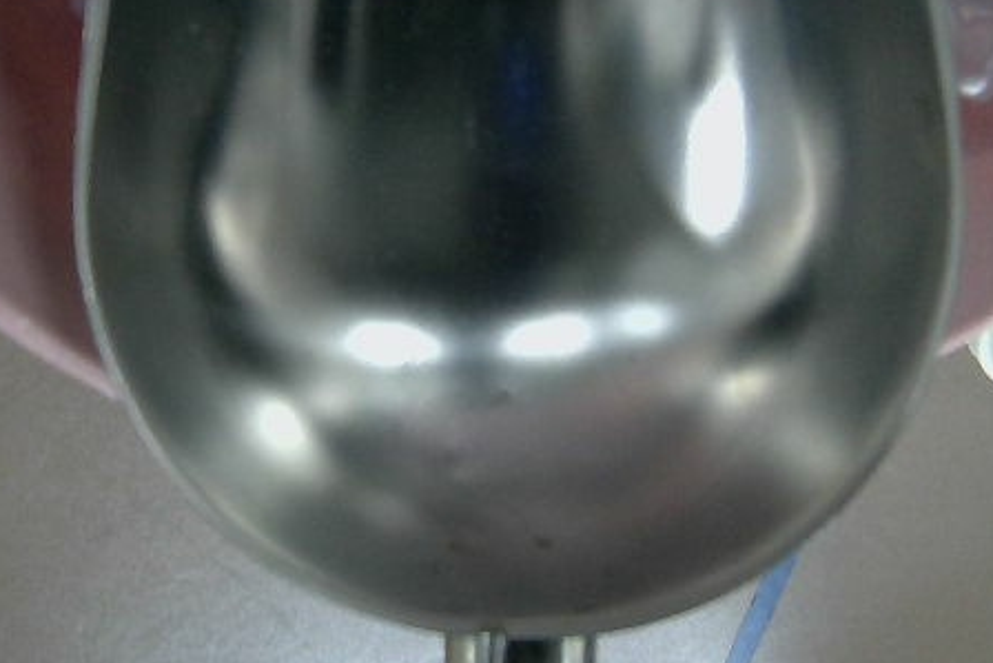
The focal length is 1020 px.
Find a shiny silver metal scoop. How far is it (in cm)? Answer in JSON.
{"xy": [446, 393], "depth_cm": 12.7}
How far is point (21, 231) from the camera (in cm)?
13.5
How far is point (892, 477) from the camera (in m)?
0.323
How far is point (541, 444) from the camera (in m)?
0.126
